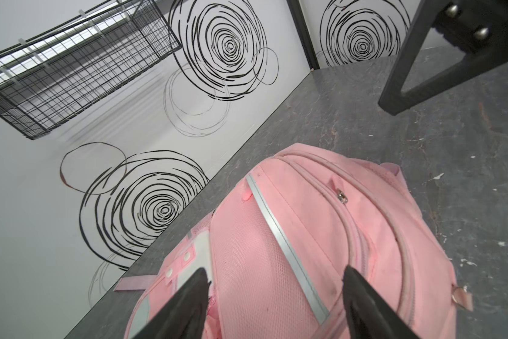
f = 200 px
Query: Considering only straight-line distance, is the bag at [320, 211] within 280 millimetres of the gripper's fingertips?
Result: Yes.
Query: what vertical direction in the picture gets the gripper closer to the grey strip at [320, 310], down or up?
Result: down
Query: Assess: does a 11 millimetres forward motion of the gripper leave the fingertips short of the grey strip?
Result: Yes.
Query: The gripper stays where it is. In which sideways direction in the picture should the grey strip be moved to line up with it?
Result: left
